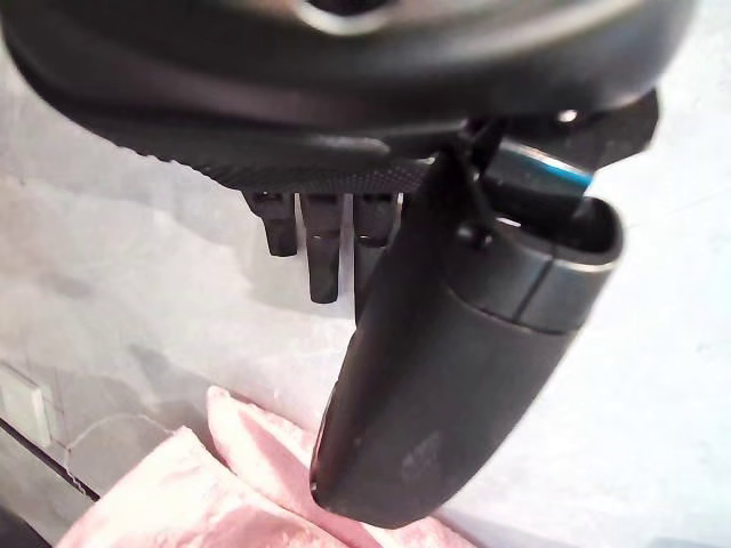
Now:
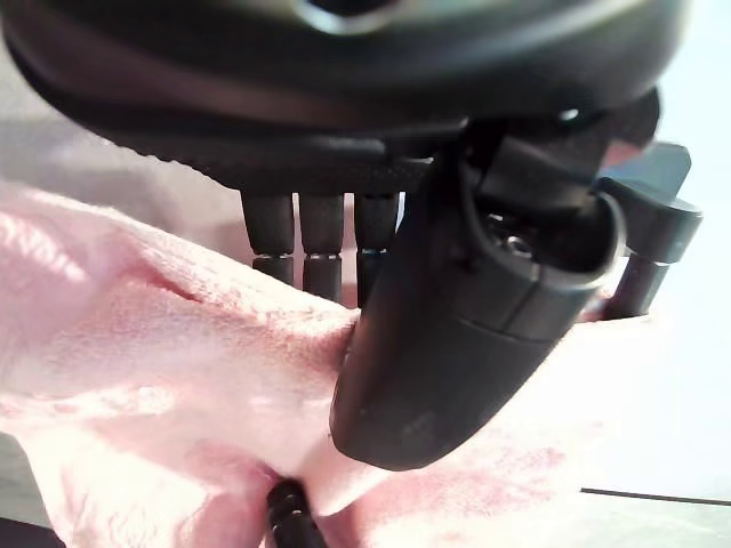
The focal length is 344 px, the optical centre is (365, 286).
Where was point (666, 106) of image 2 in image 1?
on the gripper
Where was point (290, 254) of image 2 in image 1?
moved
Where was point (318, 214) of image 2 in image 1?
on the gripper
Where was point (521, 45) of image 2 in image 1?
on the gripper
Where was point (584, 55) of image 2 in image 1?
on the gripper
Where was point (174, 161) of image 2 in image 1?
on the gripper
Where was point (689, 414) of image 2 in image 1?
out of view
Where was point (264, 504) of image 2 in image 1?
out of view
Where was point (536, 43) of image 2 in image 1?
on the gripper
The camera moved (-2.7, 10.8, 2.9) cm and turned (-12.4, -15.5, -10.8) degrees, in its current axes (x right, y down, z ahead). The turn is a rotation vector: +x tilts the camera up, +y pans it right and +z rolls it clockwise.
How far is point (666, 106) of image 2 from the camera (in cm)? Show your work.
In image 1: it moves with the camera, so can't triangulate
Depth ≈ 5.4 cm
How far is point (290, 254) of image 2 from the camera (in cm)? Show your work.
In image 1: it moved, so can't triangulate
Depth ≈ 5.3 cm
